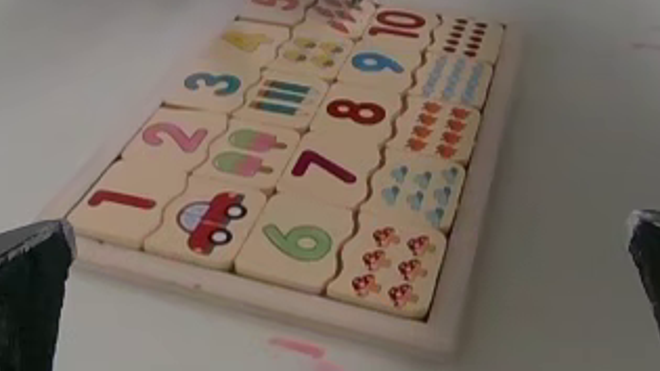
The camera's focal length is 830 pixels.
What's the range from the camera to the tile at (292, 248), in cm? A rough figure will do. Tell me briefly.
The camera sees the tile at (292, 248) at a depth of 24 cm.
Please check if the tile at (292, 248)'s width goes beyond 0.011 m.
yes
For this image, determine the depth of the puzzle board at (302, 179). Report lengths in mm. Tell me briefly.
The z-distance from the camera to the puzzle board at (302, 179) is 267 mm.
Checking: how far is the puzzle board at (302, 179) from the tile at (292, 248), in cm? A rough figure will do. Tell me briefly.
As the crow flies, the puzzle board at (302, 179) to the tile at (292, 248) is 3 cm.
